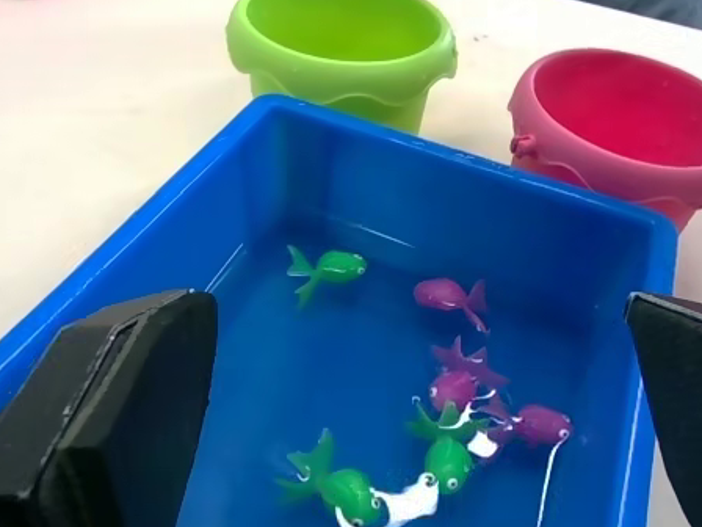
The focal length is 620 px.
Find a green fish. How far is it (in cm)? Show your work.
Location: (343, 488)
Opposite edges: (298, 451), (360, 526)
Size in pixels = √((360 - 298)² + (526 - 451)²) = 97 px
Actual size ≈ 3.6 cm
Distance from the camera = focal length · actual size / size in pixels = 620 · 3.6 / 97 = 23.0 cm
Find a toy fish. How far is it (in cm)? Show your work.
Location: (444, 295)
Opposite edges: (418, 301), (486, 307)
Size in pixels = √((486 - 418)² + (307 - 301)²) = 68 px
Actual size ≈ 3.2 cm
Distance from the camera = focal length · actual size / size in pixels = 620 · 3.2 / 68 = 29.2 cm
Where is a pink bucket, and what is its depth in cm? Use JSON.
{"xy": [629, 127], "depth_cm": 34.6}
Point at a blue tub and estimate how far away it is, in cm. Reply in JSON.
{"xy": [301, 174], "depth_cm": 29.5}
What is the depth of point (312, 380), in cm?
26.1
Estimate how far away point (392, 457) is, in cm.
23.7
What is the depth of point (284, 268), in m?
0.30
